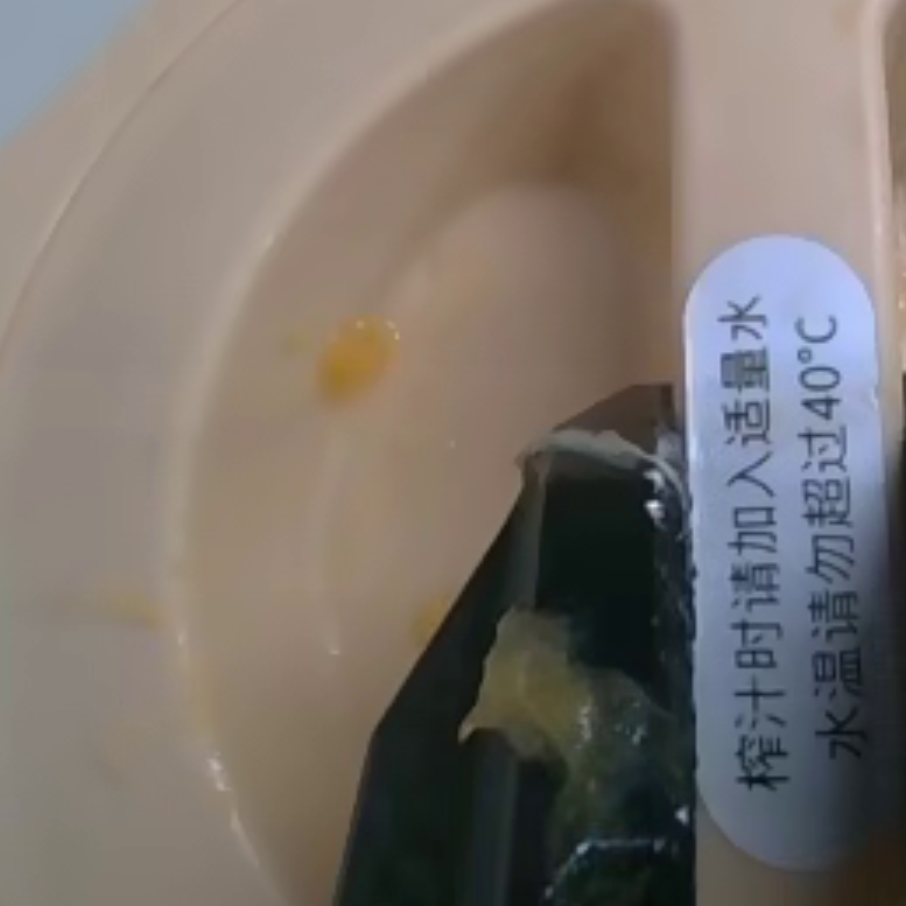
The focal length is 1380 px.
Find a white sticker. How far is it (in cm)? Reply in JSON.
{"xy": [802, 760], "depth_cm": 8.3}
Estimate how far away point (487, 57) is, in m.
0.115
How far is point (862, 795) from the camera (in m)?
0.083
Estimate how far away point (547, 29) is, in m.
0.116
